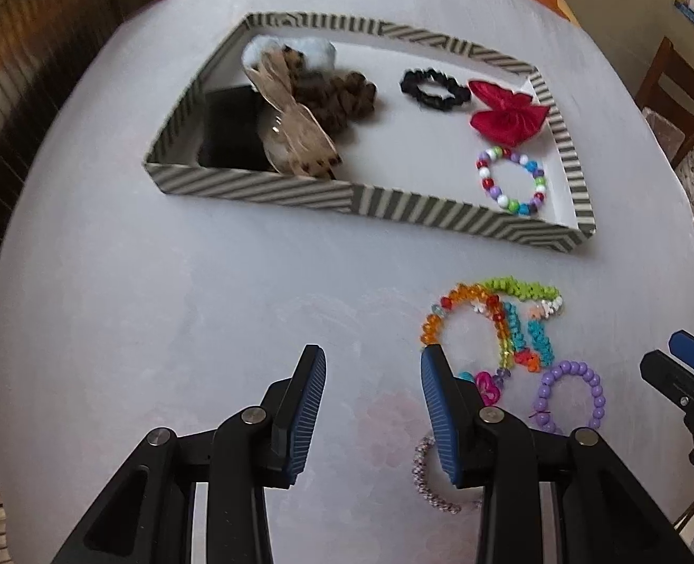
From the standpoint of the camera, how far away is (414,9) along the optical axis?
11.11 inches

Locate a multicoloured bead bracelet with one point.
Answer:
(512, 180)

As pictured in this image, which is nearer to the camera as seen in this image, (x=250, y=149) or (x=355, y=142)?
(x=250, y=149)

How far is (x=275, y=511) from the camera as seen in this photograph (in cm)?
15.1

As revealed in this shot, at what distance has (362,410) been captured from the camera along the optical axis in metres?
0.175

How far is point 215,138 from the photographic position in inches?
6.87

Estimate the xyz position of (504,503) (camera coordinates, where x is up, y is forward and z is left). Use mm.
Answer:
(-45, 48, -30)

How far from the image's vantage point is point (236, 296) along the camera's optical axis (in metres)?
0.191

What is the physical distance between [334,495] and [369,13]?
44.9cm

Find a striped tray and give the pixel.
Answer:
(374, 204)

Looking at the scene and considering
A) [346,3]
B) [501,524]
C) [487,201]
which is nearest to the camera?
[501,524]

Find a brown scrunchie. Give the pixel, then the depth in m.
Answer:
(345, 99), 0.225 m

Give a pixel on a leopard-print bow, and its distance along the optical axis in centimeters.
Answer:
[295, 128], 19.8 centimeters

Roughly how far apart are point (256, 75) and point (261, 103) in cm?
3.2

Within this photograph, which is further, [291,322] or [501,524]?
[291,322]

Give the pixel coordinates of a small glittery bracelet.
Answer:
(430, 476)

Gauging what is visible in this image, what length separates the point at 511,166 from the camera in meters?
0.242

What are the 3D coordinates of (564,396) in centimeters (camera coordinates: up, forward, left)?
(-8.4, 18.2, -15.3)

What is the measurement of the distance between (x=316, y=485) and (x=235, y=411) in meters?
0.063

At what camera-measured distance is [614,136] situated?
0.961 ft

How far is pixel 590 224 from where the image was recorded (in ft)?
0.627

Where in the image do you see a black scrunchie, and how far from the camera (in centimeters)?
(435,88), 26.9 centimeters

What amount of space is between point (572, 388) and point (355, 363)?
16.0 centimetres
